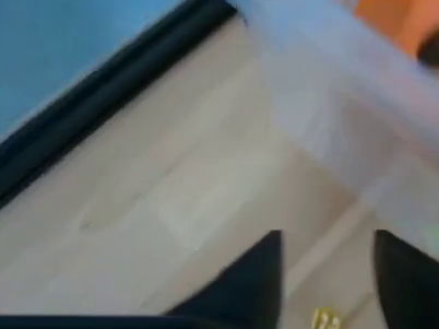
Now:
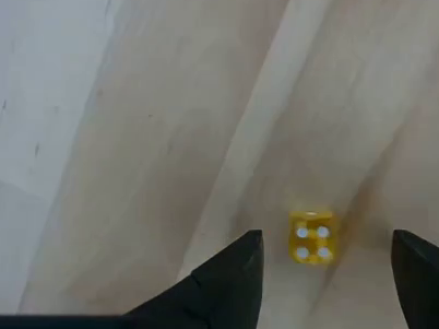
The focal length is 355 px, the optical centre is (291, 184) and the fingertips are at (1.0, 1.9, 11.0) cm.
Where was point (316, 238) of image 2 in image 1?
[329, 324]
